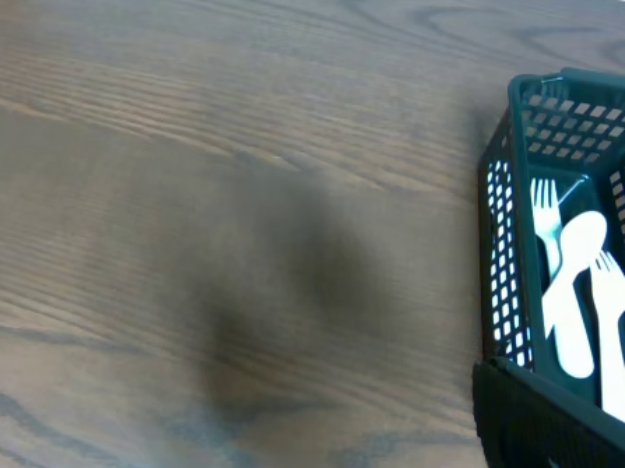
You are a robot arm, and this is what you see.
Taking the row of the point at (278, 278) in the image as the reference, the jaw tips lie below it.
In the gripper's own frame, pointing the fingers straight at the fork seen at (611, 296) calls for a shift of 0.261 m to the right and 0.121 m down.
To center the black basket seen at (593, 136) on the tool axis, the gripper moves 0.277 m to the right and 0.027 m down.
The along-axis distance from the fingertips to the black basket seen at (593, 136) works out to 0.290 m.
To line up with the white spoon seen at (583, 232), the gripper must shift right.
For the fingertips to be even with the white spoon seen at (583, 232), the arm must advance 0.242 m.
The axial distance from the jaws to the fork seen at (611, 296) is 0.200 m.
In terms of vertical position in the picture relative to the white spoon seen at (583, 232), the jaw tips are further down.
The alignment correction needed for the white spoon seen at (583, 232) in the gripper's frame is 0.257 m to the right and 0.090 m down.
